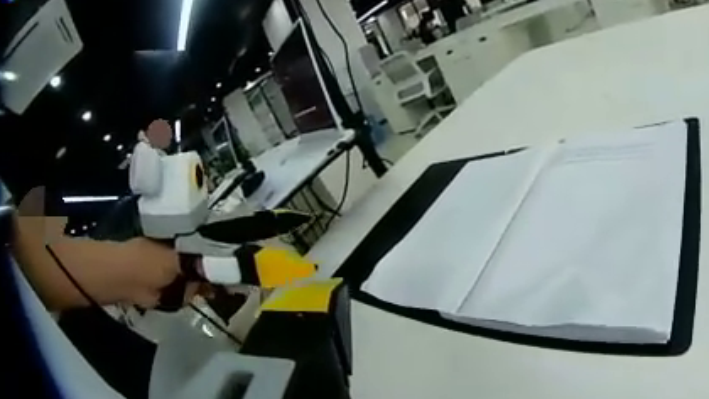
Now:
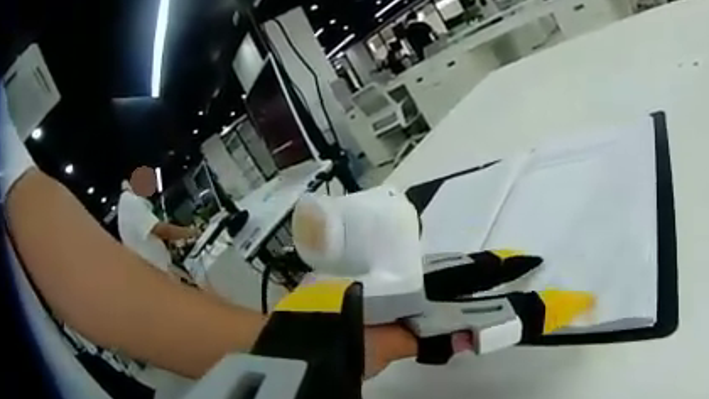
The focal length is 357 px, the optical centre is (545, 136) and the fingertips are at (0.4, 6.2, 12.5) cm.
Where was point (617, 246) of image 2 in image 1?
[639, 254]
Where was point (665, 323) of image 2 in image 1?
[679, 342]
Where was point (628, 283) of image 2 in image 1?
[647, 291]
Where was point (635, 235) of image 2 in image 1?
[658, 245]
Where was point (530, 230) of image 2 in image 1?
[553, 225]
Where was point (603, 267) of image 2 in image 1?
[624, 274]
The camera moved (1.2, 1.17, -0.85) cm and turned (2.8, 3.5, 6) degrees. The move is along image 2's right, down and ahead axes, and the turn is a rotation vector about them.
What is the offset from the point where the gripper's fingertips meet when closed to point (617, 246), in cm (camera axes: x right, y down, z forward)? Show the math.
Same point in image 1: (639, 254)
Lens distortion: too large to triangulate
Depth by eye ≈ 28.4 cm
Right of the camera ≈ 6.0 cm
Down from the camera ≈ 9.2 cm
Offset = (right, down, depth) - fingertips = (6.0, 9.2, 28.4) - (0.4, 6.2, 12.5) = (5.6, 3.0, 15.9) cm
Would the fingertips close on that exact spot? no
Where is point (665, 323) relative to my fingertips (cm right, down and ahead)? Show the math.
Same point in image 1: (679, 342)
Lens distortion: too large to triangulate
Depth by eye ≈ 21.0 cm
Right of the camera ≈ 8.2 cm
Down from the camera ≈ 12.8 cm
Offset = (right, down, depth) - fingertips = (8.2, 12.8, 21.0) - (0.4, 6.2, 12.5) = (7.8, 6.6, 8.5) cm
Would the fingertips close on that exact spot? no
